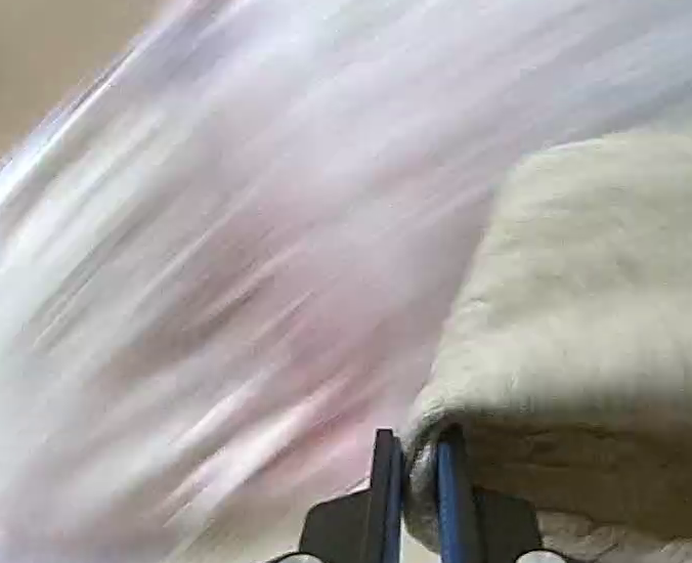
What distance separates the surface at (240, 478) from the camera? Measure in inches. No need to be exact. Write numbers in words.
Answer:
Fifteen inches
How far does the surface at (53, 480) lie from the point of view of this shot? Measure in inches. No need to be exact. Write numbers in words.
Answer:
Eighteen inches
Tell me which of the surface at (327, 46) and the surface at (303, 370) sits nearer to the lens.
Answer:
The surface at (327, 46)
